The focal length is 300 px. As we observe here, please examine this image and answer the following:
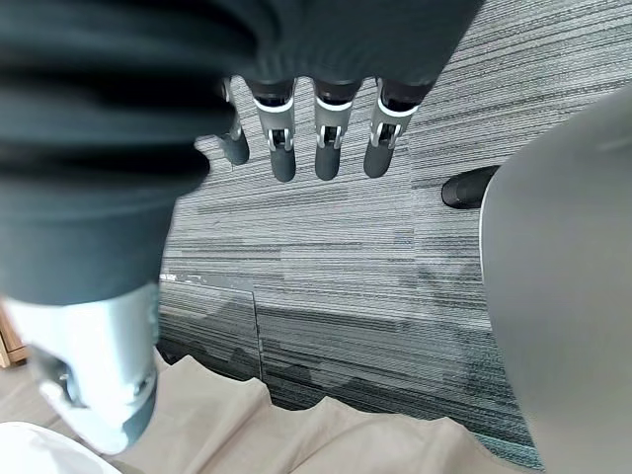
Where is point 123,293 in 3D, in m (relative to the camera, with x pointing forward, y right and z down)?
(0.080, -0.050, 0.012)

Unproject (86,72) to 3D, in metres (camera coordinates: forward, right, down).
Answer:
(0.046, -0.035, -0.028)

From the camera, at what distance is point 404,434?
16.18 inches

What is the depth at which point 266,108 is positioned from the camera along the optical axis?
124 millimetres

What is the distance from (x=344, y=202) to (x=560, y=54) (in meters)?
0.420

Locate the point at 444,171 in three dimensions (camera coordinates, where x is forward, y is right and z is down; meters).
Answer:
(0.548, 0.251, -0.143)

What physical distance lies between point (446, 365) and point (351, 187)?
41.4 cm

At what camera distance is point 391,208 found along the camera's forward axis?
0.610m

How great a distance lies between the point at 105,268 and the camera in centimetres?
7.1

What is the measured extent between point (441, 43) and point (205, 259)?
37.08 inches

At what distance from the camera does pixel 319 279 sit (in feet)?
2.368

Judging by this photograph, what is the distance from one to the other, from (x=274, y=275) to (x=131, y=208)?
0.736 metres

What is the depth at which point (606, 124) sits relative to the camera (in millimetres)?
152

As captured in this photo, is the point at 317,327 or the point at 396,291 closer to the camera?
the point at 396,291

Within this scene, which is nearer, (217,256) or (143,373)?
(143,373)

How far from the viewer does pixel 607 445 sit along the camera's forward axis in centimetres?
14.6

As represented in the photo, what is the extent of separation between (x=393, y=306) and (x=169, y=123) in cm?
63.0

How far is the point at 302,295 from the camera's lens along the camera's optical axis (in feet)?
2.473

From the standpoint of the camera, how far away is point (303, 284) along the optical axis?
2.452 feet

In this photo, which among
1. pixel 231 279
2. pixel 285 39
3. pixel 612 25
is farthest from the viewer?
pixel 231 279

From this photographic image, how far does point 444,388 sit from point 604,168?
56.0 cm

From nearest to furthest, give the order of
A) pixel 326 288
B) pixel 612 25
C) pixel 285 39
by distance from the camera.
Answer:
1. pixel 285 39
2. pixel 612 25
3. pixel 326 288

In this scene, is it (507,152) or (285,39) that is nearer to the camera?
(285,39)
